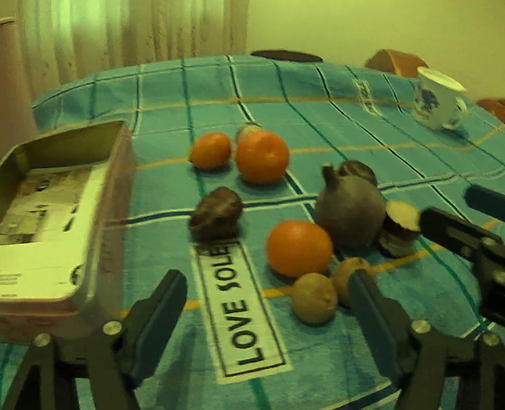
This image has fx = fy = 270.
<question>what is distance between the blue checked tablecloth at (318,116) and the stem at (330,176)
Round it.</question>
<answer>23cm or so.</answer>
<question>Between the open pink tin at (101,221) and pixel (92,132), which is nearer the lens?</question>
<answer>The closer one is the open pink tin at (101,221).</answer>
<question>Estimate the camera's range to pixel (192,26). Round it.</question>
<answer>Looks like 149cm.</answer>
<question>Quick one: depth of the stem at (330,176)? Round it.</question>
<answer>About 16cm.</answer>
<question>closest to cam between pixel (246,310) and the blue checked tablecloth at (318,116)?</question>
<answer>That's pixel (246,310).</answer>
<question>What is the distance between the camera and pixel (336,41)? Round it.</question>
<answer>I'd say 206cm.</answer>
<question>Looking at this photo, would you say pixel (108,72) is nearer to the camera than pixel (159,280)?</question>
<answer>no</answer>
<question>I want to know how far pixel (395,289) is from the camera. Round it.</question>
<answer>Its depth is about 15cm.</answer>
